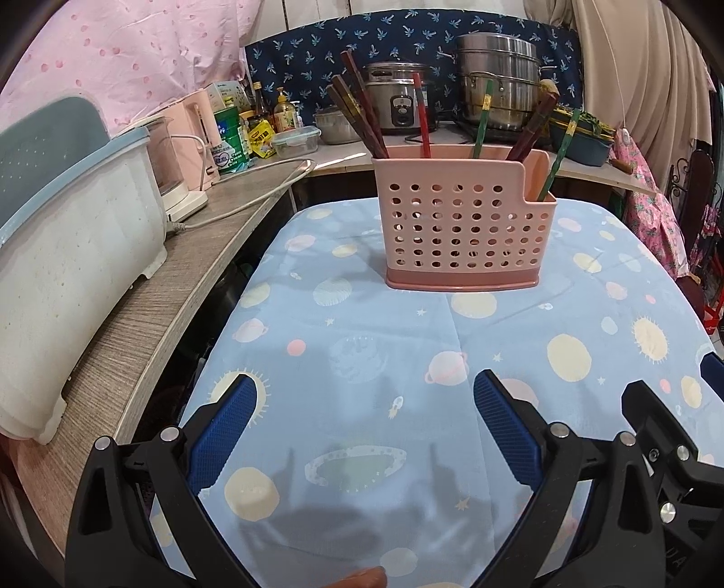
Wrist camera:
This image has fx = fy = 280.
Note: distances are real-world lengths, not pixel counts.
the spot at [276, 317] distance from the spot at [561, 201] - 56 centimetres
closer: the spot at [276, 317] or the spot at [425, 445] - the spot at [425, 445]
the spot at [162, 239] depth - 30 centimetres
